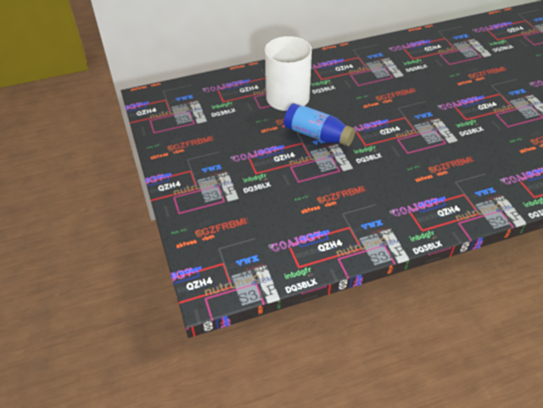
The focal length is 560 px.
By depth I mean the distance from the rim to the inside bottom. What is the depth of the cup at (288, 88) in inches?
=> Approx. 3.7 in.
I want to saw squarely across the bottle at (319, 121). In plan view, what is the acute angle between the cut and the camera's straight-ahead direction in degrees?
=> Approx. 30 deg.
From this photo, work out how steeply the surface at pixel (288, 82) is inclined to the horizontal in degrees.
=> Approx. 90 deg.
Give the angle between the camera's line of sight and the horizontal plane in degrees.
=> Approx. 49 deg.
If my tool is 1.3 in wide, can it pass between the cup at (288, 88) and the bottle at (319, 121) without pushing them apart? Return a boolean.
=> False
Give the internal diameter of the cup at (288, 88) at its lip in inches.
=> Approx. 2.9 in.
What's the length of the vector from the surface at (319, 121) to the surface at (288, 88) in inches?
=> Approx. 3.6 in.
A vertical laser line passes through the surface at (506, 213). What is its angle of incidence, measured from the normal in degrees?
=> Approx. 0 deg.
